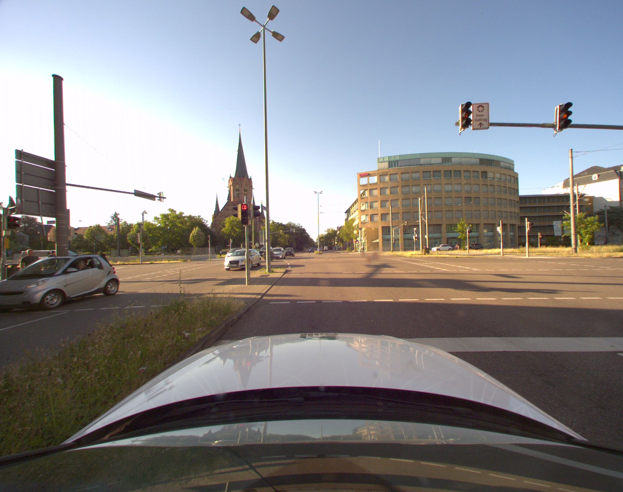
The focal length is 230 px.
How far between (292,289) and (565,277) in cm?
1144

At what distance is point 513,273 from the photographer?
37.1ft

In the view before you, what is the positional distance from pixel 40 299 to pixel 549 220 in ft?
357

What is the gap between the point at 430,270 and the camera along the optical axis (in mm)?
12815

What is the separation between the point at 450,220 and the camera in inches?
2402

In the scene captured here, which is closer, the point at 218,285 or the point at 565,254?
the point at 218,285

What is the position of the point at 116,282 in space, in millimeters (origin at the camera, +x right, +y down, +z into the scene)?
(-7477, 1383, 8728)

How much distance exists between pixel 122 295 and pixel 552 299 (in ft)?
44.3

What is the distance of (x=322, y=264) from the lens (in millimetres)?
18395

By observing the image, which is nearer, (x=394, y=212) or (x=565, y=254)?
(x=565, y=254)

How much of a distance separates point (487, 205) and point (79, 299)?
255 ft

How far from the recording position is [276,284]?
925 cm

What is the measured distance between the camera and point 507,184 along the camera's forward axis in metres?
65.7

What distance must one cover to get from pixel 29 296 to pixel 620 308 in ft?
49.7

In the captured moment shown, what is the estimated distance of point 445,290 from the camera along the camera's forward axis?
7.45m

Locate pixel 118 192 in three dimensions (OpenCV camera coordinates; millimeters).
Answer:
(-14283, -3717, 16871)

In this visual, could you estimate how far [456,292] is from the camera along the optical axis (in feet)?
23.3

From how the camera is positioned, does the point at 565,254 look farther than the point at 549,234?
No

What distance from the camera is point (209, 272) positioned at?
15.7m

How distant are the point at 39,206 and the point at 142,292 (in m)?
10.2

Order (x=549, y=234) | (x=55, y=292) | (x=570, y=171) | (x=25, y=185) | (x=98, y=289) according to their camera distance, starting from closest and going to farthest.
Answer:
(x=55, y=292), (x=98, y=289), (x=25, y=185), (x=570, y=171), (x=549, y=234)

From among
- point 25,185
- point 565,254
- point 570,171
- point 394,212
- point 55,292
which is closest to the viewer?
point 55,292

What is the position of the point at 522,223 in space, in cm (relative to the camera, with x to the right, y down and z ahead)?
(6688, -668, 7555)
